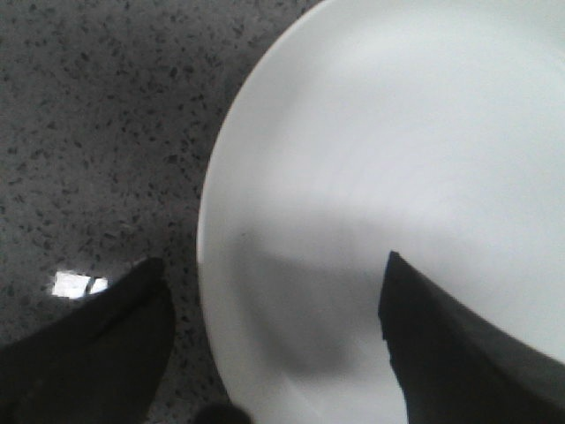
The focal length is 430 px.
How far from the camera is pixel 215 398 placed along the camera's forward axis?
5.59 inches

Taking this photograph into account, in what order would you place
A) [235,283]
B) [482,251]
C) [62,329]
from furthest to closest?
1. [482,251]
2. [235,283]
3. [62,329]

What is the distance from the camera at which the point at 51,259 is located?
136mm

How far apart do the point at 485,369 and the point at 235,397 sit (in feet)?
0.253

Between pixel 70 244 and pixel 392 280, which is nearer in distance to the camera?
pixel 392 280

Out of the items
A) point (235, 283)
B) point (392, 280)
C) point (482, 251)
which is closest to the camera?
point (392, 280)

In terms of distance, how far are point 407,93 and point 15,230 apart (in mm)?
139

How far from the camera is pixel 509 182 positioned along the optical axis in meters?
0.165

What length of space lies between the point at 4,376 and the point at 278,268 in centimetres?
9.4

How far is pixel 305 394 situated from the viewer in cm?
14.1

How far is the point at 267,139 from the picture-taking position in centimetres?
14.1

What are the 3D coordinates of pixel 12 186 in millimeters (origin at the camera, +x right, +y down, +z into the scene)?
(-84, -2, 136)

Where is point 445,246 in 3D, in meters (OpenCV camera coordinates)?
(0.059, 0.020, 0.158)

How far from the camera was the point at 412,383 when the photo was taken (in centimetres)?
9.4

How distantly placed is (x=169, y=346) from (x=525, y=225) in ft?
0.443

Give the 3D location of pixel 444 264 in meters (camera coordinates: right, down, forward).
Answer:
(0.058, 0.026, 0.157)

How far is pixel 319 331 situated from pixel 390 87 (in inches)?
3.55

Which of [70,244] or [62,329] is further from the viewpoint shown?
[70,244]

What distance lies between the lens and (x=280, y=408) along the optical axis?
134 millimetres

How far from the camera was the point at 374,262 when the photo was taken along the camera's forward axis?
15.4 centimetres

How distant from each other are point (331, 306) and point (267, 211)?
0.040m

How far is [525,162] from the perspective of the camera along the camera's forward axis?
166 mm

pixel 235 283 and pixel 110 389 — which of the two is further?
pixel 235 283
